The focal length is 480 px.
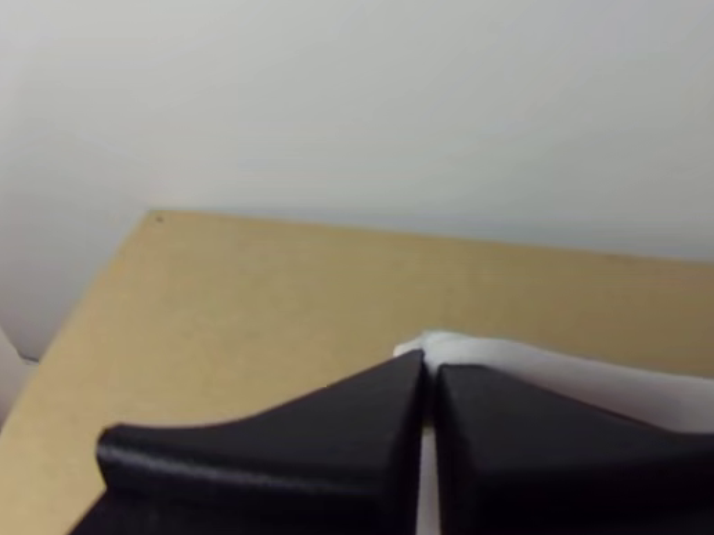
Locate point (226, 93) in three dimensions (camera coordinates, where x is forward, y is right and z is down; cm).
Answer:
(48.7, -14.8, -18.7)

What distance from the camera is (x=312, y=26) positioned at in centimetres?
44.3

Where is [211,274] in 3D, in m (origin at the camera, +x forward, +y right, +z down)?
(0.469, -0.148, 0.008)

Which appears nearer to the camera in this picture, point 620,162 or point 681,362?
point 681,362

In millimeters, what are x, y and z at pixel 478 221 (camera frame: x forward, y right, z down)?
(567, 146, -55)

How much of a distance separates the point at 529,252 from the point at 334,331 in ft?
0.868

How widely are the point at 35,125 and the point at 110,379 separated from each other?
390mm

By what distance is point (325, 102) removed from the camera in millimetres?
491

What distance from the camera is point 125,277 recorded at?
452 mm

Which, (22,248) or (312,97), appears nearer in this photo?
(312,97)

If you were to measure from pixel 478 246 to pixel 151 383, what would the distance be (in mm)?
380

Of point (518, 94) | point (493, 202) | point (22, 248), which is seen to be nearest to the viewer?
point (518, 94)

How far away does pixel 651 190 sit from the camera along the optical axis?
1.739 feet

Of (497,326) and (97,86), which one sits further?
(97,86)

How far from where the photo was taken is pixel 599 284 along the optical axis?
1.620 feet

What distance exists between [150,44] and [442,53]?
32.2 cm

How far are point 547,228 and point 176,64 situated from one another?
19.13 inches

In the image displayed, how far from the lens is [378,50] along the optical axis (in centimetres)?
45.6

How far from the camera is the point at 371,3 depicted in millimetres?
427

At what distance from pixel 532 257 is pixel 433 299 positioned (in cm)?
15.1

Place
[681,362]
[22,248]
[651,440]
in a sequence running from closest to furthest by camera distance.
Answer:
[651,440] < [681,362] < [22,248]

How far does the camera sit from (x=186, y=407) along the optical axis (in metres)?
0.336

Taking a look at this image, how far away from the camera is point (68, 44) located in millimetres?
452
